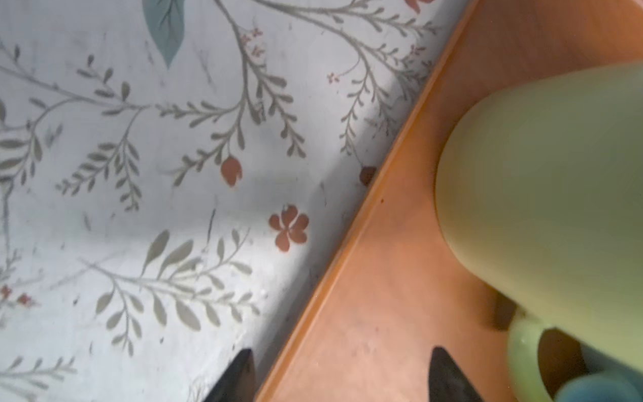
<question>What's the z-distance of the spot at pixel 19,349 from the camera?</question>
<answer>roughly 0.138 m</answer>
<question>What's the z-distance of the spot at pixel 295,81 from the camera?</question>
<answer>roughly 0.133 m</answer>
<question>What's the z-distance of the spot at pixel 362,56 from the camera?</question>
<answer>roughly 0.134 m</answer>
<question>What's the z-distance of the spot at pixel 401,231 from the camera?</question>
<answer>roughly 0.145 m</answer>
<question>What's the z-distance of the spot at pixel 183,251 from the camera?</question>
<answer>roughly 0.139 m</answer>
